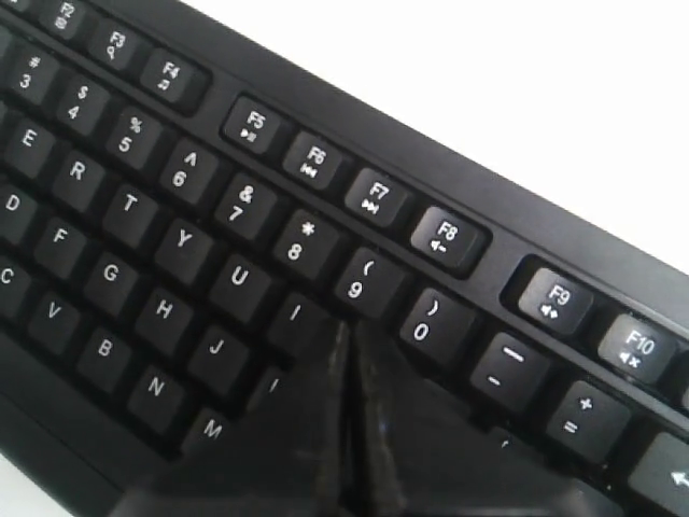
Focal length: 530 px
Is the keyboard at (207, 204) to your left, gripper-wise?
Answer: yep
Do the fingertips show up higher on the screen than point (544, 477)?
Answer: Yep.
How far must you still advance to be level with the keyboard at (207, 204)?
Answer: About 3.8 cm along the axis.
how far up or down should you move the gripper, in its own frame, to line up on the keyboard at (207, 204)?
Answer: It's 3.2 cm up.
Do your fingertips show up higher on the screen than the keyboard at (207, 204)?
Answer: Nope.
